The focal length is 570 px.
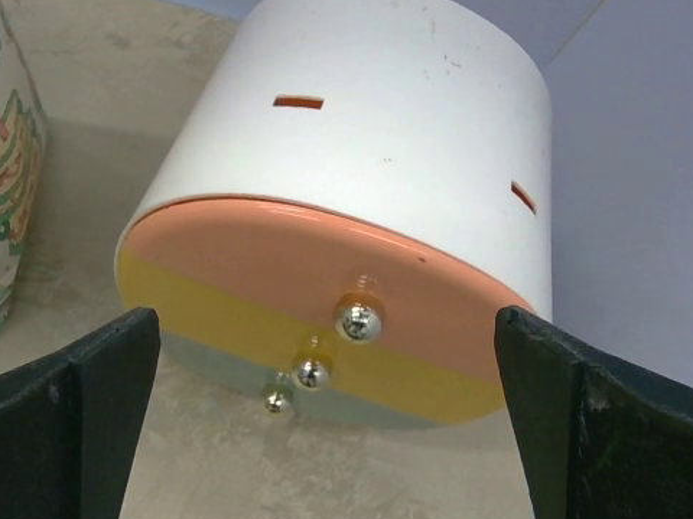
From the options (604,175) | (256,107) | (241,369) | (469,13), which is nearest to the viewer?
(256,107)

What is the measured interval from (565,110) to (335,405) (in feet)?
1.41

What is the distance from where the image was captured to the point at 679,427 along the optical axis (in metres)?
0.07

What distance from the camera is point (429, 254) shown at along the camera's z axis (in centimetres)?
21.9

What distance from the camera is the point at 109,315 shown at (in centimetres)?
41.5

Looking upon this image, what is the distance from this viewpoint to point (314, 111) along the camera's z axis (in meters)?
0.24

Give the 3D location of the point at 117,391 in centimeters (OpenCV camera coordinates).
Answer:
(-4.9, 2.8, 12.0)

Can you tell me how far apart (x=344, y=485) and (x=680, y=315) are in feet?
0.92

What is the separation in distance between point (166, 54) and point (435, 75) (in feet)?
1.21

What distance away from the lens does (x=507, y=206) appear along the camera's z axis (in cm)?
25.2

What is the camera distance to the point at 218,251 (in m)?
0.24

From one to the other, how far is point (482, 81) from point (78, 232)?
32.3cm

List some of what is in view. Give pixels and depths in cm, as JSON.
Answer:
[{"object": "white cylinder", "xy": [393, 121], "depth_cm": 24.5}]

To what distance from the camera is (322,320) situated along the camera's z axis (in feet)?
0.89

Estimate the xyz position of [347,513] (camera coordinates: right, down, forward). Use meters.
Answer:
(0.000, 0.185, 0.409)

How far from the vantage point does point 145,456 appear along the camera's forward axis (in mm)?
381

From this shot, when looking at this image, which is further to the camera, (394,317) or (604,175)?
(604,175)

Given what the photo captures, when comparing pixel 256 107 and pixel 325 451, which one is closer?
pixel 256 107
